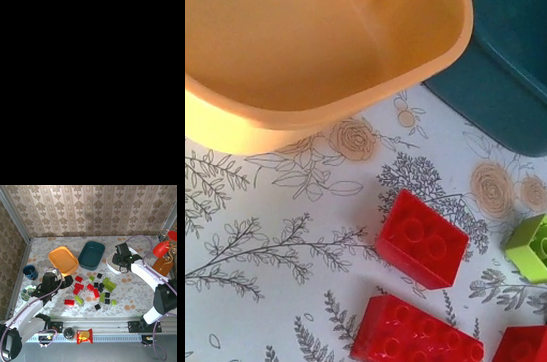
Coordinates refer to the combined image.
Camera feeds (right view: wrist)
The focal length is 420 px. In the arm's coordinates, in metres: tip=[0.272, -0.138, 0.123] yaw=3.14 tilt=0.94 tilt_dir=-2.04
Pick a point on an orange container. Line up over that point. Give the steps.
Orange container: at (267, 43)
Spot straight below the gripper: (257, 359)
Gap right in the image ≈ -0.011 m (measured in the arm's xy plane; from this camera angle, the point appears right of the landing spot)
Gap up in the image ≈ 0.158 m
Image right, in the arm's axes = (cos(yaw), sin(yaw)) = (cos(3.14), sin(3.14)) = (-1.000, 0.002)
Image up, in the arm's axes = (-sin(yaw), cos(yaw)) = (-0.002, -1.000)
Move = gap right × image right + gap up × image up = -0.011 × (-1.000, 0.002) + 0.158 × (-0.002, -1.000) = (0.011, -0.158) m
New position = tip + move = (0.272, -0.138) + (0.011, -0.158) = (0.283, -0.296) m
Distance to move = √(0.011² + (-0.158)²) = 0.158 m
Lined up to begin with (within 0.02 m)? 0.158 ≥ 0.02, so no
